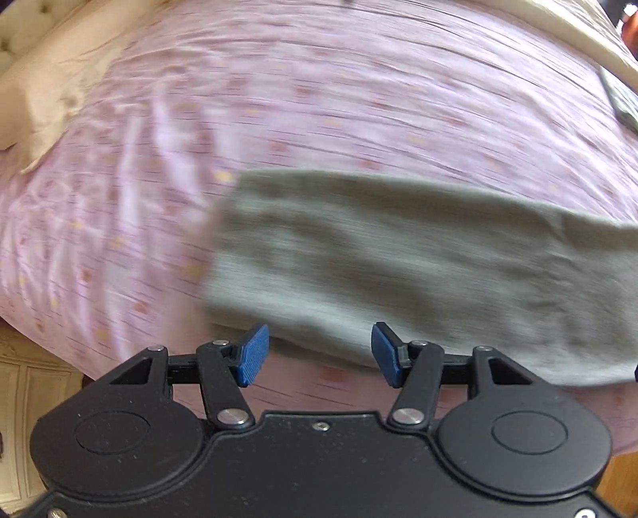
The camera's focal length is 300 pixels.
1. Between the grey pants near <398, 267> and the pink bedspread near <319, 99>, which is further from where the shot was taken?
the pink bedspread
2. Roughly how far is pixel <308, 46> from the pink bedspread near <319, 99> in the actual scene in meters?
approximately 0.120 m
3. How far does the camera sit from pixel <355, 110> in meters?
approximately 0.265 m
4. Ranking pixel <433, 328> and pixel <308, 46> by distance from the camera, which comes out farther?
pixel <308, 46>
5. depth of pixel <442, 159>
(Unit: meters)
approximately 0.244 m
6. Between the grey pants near <398, 267> and pixel <433, 328>, how far is it in meters?
approximately 0.050 m
